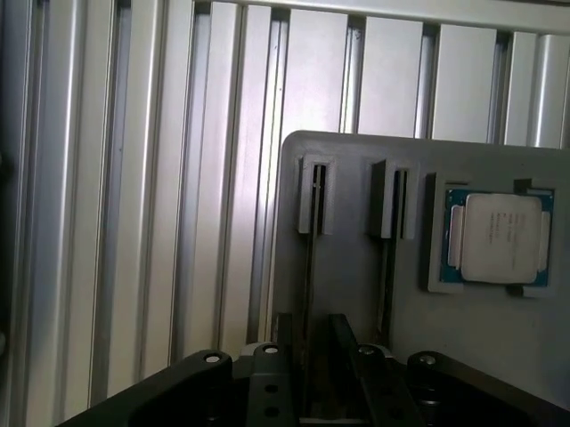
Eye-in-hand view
Less than 20 cm between the lens and the spot at <505, 244>?
Yes.

Camera-to-spot at <402, 129> range, in cm?
Roughly 18 cm.

From this vantage point, how far off is the spot at <505, 157>, in cm?
The camera is 18 cm from the spot at <505, 157>.

Between the spot at <281, 296> and the spot at <127, 260>, how far is it, in cm?
I'd say 8 cm.

What's the distance from my viewpoint to the spot at <298, 300>, in cm?
Maybe 18 cm.

